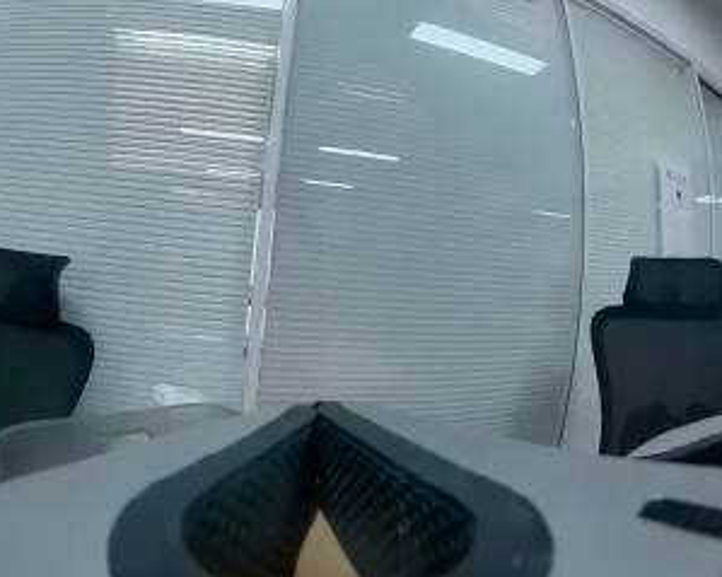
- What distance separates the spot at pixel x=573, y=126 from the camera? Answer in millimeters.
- 1163 mm
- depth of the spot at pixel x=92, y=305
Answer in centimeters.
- 77.6 cm
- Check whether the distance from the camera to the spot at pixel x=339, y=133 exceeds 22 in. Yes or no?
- Yes
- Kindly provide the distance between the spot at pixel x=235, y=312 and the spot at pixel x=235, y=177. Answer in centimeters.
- 34.6 cm
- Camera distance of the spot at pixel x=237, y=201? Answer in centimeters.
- 85.8 cm
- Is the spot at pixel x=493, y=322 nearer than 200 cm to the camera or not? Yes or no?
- Yes
